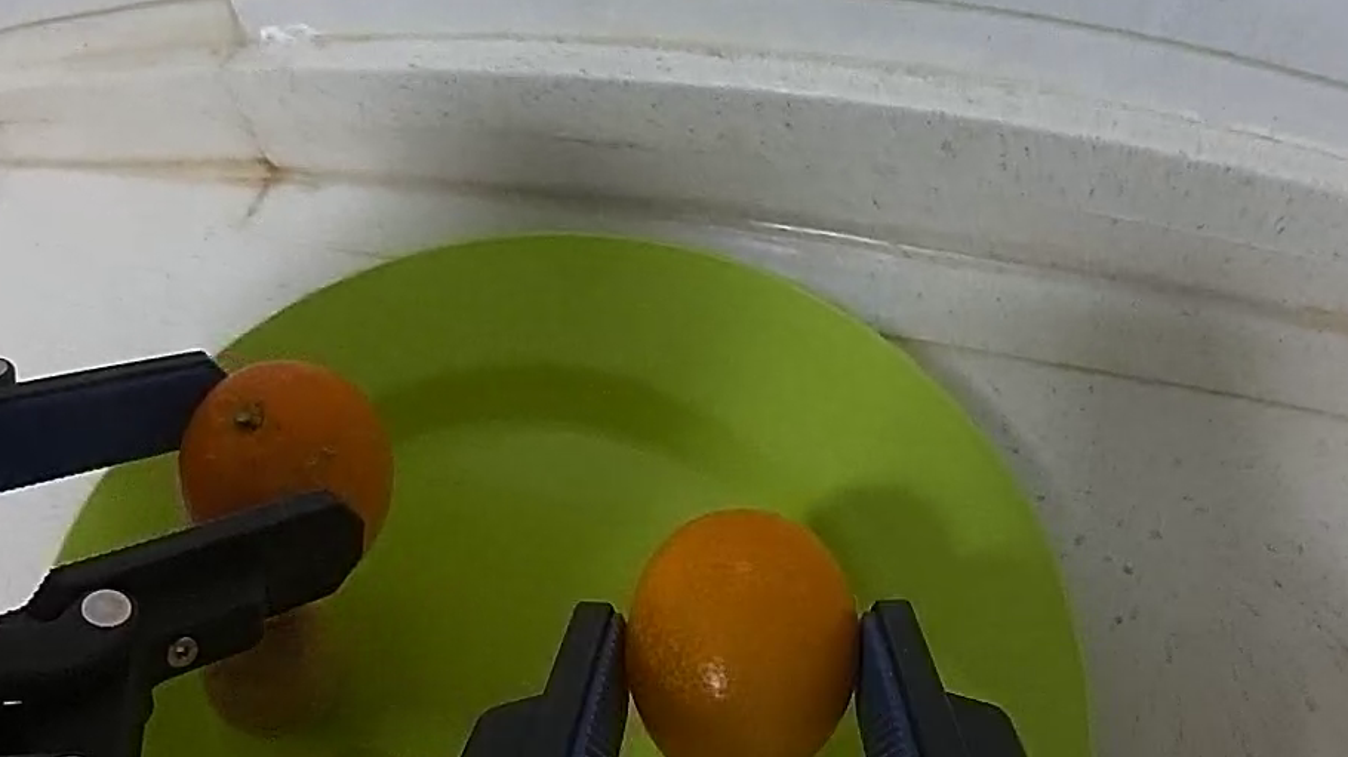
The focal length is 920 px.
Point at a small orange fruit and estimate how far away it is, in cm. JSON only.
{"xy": [739, 617], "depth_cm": 10.6}
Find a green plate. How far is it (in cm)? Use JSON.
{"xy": [575, 396], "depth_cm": 18.9}
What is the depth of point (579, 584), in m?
0.17
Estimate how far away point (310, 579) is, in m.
0.13
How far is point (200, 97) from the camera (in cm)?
23.8
